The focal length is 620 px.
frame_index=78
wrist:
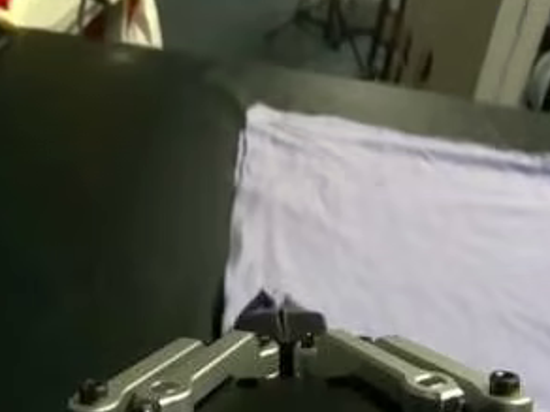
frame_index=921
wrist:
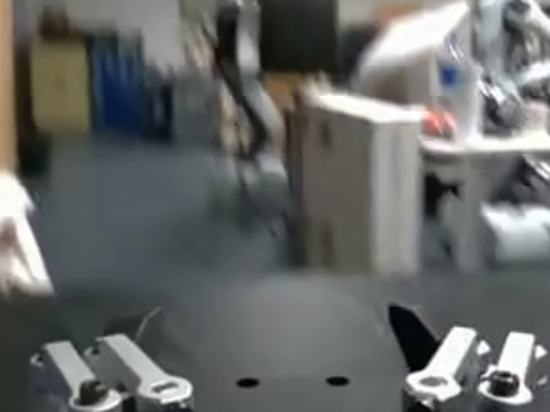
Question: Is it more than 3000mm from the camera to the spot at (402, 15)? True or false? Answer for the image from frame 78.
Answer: False

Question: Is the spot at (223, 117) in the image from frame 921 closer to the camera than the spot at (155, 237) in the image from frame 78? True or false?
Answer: False

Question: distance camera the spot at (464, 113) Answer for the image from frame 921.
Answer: 1508mm

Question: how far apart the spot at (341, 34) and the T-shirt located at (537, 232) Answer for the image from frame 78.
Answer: 3281mm

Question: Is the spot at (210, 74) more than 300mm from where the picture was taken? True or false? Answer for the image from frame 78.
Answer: True

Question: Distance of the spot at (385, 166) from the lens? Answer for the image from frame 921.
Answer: 1382mm

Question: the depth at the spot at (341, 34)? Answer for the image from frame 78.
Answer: 3584mm

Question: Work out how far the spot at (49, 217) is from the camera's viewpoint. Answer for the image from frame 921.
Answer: 3695mm

